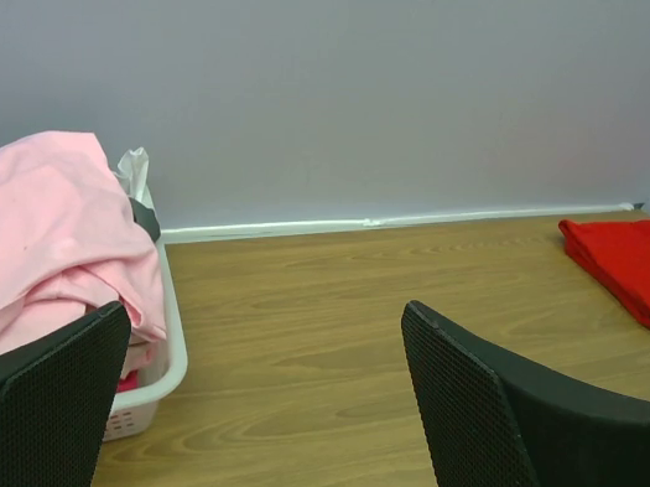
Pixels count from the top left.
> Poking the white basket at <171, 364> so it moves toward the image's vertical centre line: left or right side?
left
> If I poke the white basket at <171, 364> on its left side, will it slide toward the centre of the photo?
yes
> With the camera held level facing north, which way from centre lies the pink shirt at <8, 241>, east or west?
west
